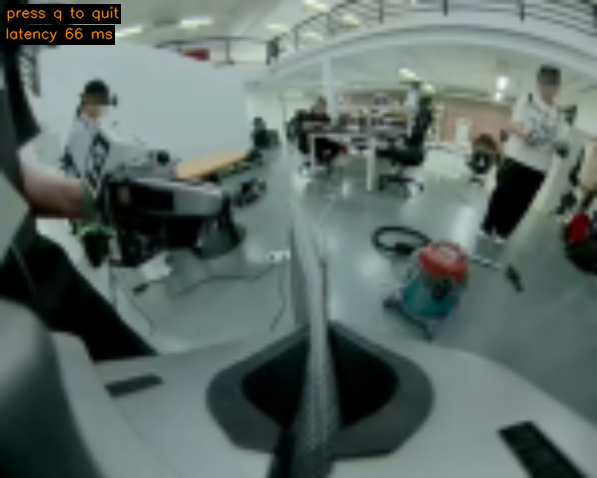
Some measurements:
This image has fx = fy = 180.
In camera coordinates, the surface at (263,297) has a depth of 1.17 m.
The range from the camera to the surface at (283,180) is 2.96 m.
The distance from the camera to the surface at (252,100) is 5.53 m.
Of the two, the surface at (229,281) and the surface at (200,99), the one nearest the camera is the surface at (229,281).
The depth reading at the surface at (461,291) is 0.59 m.
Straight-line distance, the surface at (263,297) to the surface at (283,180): 2.26 m.
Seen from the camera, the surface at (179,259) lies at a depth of 1.61 m.
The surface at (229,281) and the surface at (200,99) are 3.57 m apart.
